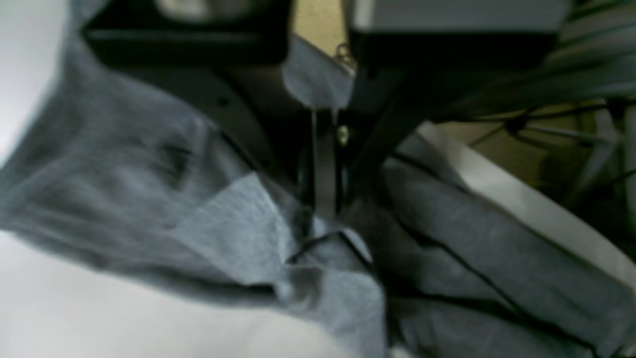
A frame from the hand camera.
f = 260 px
**What's the z-distance of the spot at (x=209, y=341) from the camera?
[A] 133 millimetres [B] 218 millimetres**
B

**How far away from the viewer does the spot at (x=215, y=333) sit?
[A] 131 millimetres [B] 366 millimetres [C] 219 millimetres**
C

**How far into the scene is the spot at (x=73, y=306), counting from the camera?
[A] 125 millimetres [B] 196 millimetres [C] 307 millimetres**
B

**Need depth of the spot at (x=108, y=304) from the camera.
[A] 138 millimetres [B] 201 millimetres**
B

**Estimate how far from the lens the spot at (x=25, y=329) is.
[A] 51 millimetres [B] 98 millimetres [C] 362 millimetres [D] 188 millimetres**
D

**distance camera the spot at (x=44, y=300)
[A] 190 millimetres [B] 1186 millimetres [C] 350 millimetres [D] 644 millimetres**
A

